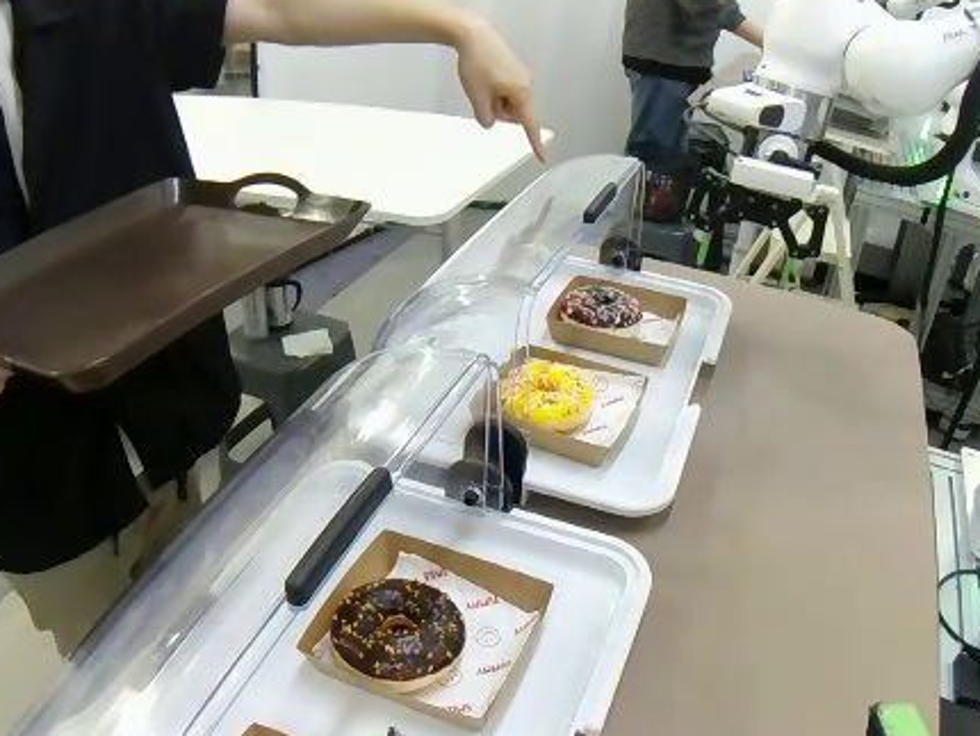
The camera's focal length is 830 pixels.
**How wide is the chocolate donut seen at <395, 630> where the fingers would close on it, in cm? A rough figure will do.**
About 9 cm.

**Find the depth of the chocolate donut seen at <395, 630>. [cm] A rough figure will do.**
Around 55 cm.

